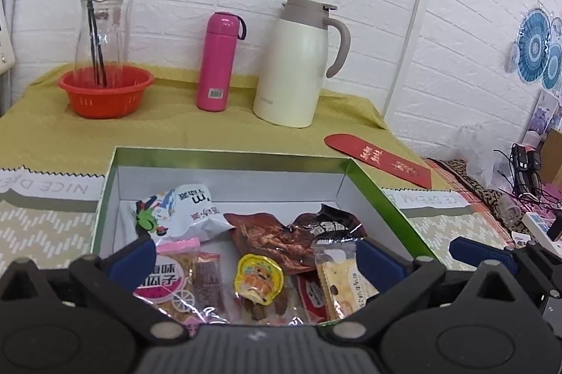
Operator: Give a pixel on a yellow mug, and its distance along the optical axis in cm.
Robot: yellow mug not found
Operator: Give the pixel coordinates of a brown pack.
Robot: column 271, row 238
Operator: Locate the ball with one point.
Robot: no ball in view
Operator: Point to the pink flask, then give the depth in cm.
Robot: column 217, row 63, 58 cm
